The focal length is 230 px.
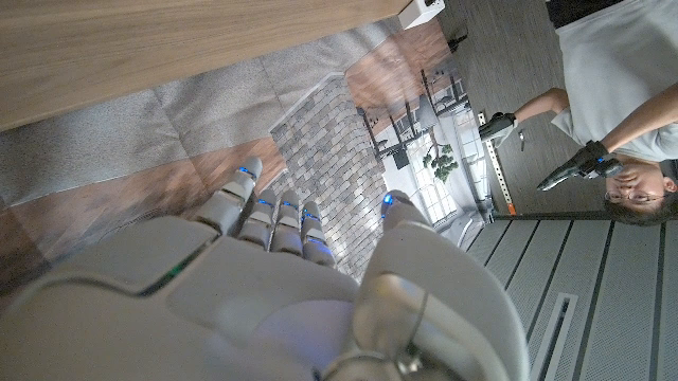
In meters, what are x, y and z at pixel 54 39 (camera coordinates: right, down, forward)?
(-0.286, -0.148, 0.240)

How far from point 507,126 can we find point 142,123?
1.22 metres

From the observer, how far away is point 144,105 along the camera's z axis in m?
0.41

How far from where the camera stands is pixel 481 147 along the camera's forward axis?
103.3cm

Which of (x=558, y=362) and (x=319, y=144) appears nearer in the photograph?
(x=319, y=144)

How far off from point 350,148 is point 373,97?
0.18 m

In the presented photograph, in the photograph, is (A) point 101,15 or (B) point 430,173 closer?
(A) point 101,15

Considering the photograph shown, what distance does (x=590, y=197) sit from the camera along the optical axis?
160.4 cm

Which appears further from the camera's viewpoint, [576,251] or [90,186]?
[576,251]

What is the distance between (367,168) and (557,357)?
118.9 cm

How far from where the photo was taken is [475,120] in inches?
40.34

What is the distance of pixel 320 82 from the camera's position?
2.030 feet

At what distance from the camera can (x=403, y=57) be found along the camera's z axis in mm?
804

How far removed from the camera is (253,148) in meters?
0.50

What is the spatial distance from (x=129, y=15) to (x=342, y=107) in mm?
473

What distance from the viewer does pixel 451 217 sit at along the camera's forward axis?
2.989 feet

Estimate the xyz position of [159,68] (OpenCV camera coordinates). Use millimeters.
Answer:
(-270, -183, 362)
